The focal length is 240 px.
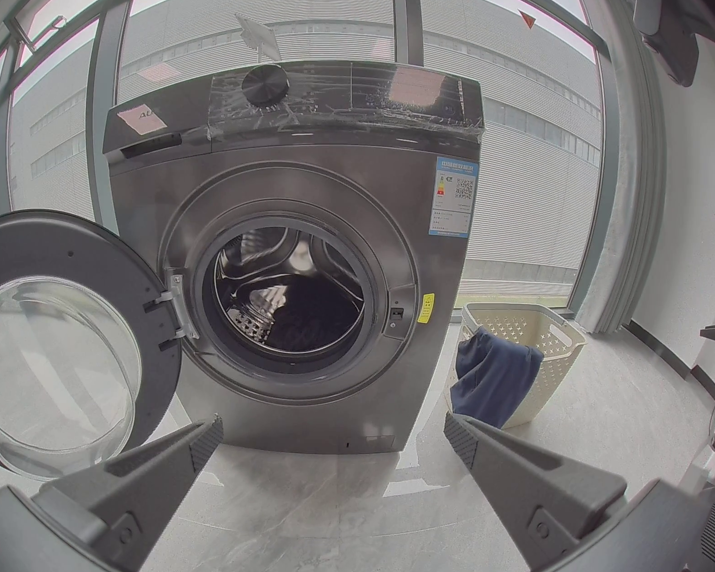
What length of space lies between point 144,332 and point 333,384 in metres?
0.359

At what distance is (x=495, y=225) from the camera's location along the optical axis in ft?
3.905

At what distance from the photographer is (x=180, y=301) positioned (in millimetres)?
347

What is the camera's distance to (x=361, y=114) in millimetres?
259

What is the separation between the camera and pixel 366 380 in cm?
44.7

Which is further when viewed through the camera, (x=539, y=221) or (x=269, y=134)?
(x=539, y=221)

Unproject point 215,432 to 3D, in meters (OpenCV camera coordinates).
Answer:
(-0.062, 0.065, 0.081)

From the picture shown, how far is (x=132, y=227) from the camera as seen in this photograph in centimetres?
28.2

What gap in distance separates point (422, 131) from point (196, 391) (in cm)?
64.9

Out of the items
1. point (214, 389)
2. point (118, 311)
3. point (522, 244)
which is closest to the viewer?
point (118, 311)

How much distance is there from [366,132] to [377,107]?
3.5 centimetres

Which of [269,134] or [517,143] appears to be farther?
[517,143]

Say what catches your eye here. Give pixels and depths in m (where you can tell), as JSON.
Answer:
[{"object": "drum", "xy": [288, 293]}, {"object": "grey front-loading washing machine", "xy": [302, 251]}, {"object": "cream laundry basket", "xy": [528, 334], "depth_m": 0.785}, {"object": "dark blue garment", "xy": [494, 378], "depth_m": 0.501}]

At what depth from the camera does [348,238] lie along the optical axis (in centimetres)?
33.9

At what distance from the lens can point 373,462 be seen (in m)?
0.555

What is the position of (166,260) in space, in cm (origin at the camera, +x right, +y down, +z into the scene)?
(-31.7, -4.8, 31.9)

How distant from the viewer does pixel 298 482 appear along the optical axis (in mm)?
476

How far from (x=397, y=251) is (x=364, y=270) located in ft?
0.189
